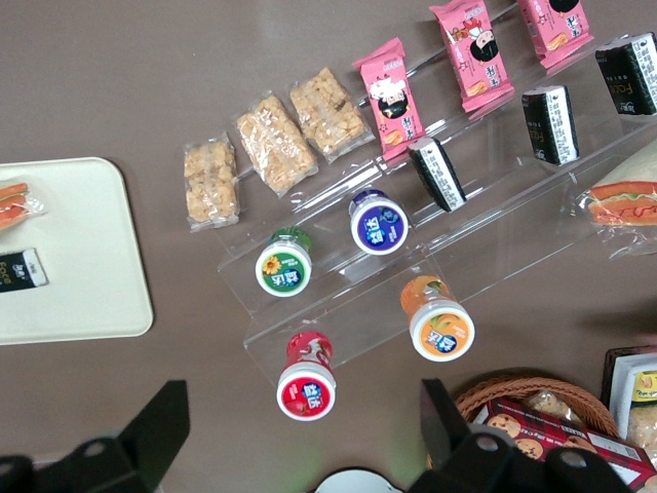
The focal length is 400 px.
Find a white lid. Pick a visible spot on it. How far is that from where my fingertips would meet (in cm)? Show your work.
Where the fingertips would meet: pixel (308, 383), depth ≈ 15.5 cm
White lid: pixel (283, 247), depth ≈ 39.1 cm
Forward = object depth − fingertip depth = 39.1 − 15.5 = 23.6 cm
Right of the fingertips ≈ -3.9 cm
Down from the fingertips ≈ -5.3 cm
Straight-line distance = √(forward² + right² + down²) = √(23.6² + (-3.9)² + (-5.3)²) = 24.5 cm
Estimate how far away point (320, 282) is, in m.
0.58
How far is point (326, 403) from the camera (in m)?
0.37
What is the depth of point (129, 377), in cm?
62.7
